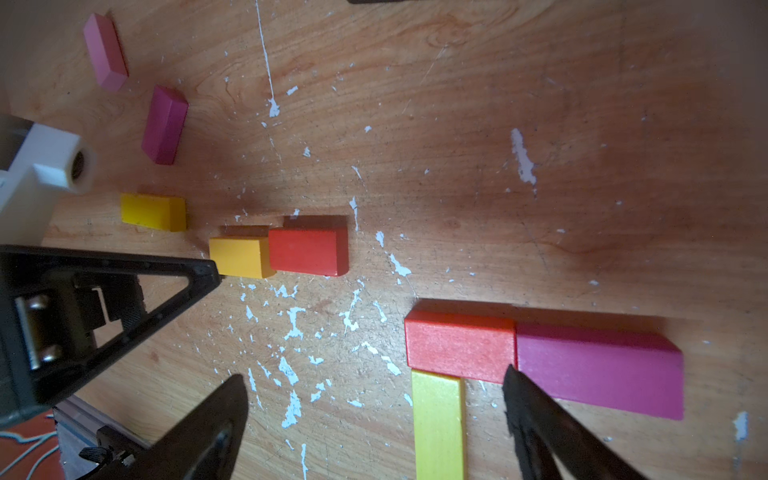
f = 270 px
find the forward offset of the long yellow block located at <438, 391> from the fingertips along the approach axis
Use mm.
40 millimeters
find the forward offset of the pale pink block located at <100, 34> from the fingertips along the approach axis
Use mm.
266 millimeters
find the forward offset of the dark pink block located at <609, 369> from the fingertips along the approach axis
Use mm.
20 millimeters
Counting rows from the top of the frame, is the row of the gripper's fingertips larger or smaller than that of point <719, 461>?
Smaller
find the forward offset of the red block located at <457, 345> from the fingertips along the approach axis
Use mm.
45 millimeters
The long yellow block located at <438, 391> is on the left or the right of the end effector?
Right
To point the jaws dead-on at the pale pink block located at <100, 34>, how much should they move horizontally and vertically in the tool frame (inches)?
Left by 11.3 inches; up by 5.4 inches
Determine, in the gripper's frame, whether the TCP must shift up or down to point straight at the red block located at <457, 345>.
Down
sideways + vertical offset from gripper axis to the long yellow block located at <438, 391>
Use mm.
Right by 35 millimeters; down by 57 millimeters
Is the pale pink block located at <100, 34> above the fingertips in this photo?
Yes
